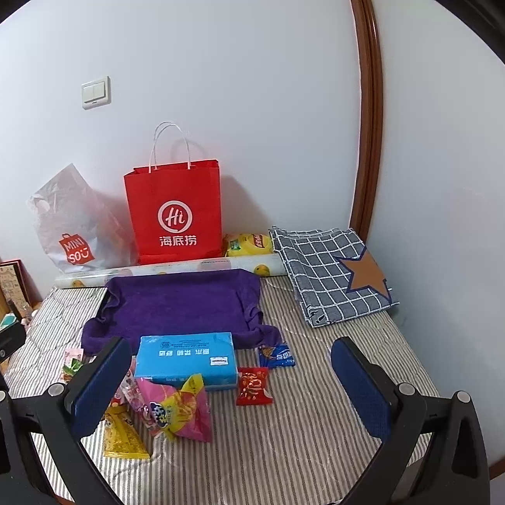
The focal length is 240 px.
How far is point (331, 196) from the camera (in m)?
0.70
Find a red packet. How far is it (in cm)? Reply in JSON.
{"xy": [253, 387], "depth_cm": 33.9}
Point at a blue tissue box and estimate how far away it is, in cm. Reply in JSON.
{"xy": [186, 359], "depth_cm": 34.0}
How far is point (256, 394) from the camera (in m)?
0.33
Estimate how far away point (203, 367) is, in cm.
33.2
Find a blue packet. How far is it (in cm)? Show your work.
Position in the image: (277, 356)
Opposite edges: (258, 357), (291, 354)
Size in pixels = sqrt((291 - 258)**2 + (357 - 354)**2) = 33 px
Real size ~ 5.7 cm
Depth = focal length * real size / size in pixels = 240 * 5.7 / 33 = 41.5 cm
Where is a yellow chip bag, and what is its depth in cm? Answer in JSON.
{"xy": [249, 244], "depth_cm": 67.2}
